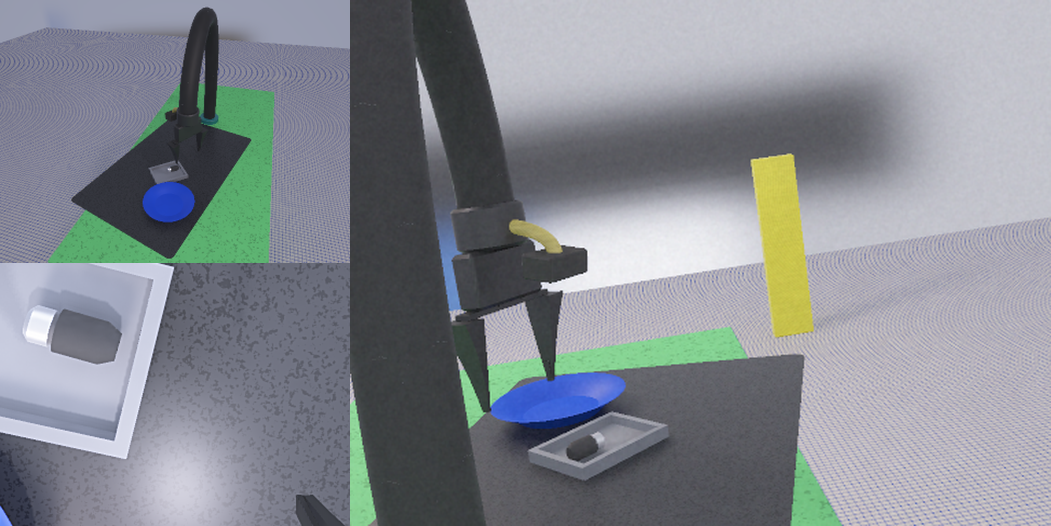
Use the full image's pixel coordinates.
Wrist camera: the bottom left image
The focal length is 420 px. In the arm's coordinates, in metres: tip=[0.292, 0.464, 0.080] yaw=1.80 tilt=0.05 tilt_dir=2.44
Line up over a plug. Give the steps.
Plug: at (72, 334)
Going straight down, the gripper lands at: (148, 418)
Gap right in the picture ≈ -0.031 m
Gap up in the picture ≈ 0.047 m
Picture right, in the arm's axes = (cos(yaw), sin(yaw)) = (cos(1.80), sin(1.80)) = (-0.227, 0.974)
Picture up, in the arm's axes = (-sin(yaw), cos(yaw)) = (-0.974, -0.227)
Move = gap right × picture right + gap up × picture up = -0.031 × (-0.227, 0.974) + 0.047 × (-0.974, -0.227) = (-0.039, -0.041) m
Goal = tip + move = (0.292, 0.464) + (-0.039, -0.041) = (0.253, 0.423) m
Length of the move = √((-0.039)² + (-0.041)²) = 0.057 m
Lined up before moving (within 0.02 m)? 0.057 ≥ 0.02, so no
